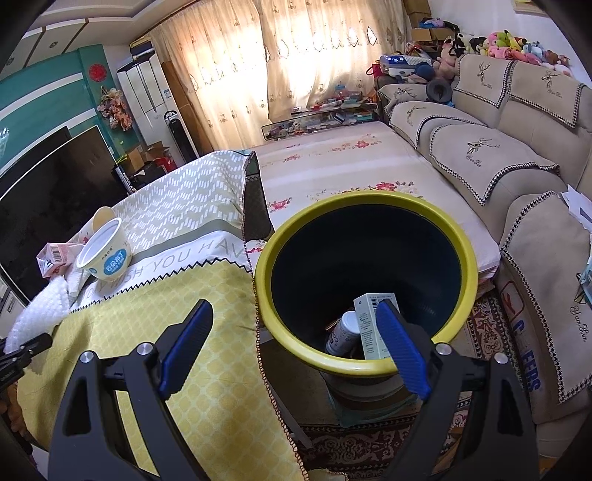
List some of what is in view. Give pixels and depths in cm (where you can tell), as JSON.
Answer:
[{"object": "cloth", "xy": [41, 311]}, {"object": "counter", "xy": [207, 296]}, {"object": "sofa", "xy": [500, 155]}, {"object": "tub", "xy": [106, 255], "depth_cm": 20.4}, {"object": "bin", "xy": [363, 259], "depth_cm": 33.5}]

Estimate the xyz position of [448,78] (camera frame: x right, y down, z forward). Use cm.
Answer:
(138.3, -146.3, 126.6)

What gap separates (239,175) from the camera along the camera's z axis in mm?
395

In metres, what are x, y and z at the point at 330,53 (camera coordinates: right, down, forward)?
(0.407, -2.130, 1.886)

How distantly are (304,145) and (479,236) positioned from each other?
1633 mm

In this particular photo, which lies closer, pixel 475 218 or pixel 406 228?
pixel 406 228

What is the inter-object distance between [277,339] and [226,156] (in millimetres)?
383

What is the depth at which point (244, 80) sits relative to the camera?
214.2cm

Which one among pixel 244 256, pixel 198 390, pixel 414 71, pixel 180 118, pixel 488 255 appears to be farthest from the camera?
pixel 180 118

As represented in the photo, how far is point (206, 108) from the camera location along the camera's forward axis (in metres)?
2.34

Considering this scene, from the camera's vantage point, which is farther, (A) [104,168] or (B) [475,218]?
(A) [104,168]

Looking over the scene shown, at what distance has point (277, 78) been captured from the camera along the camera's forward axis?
213.9 cm

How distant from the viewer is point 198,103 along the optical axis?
2.28m

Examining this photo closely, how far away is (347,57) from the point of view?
1.90m

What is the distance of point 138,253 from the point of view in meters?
0.26

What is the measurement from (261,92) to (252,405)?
286.6 cm

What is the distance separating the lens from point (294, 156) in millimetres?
1766
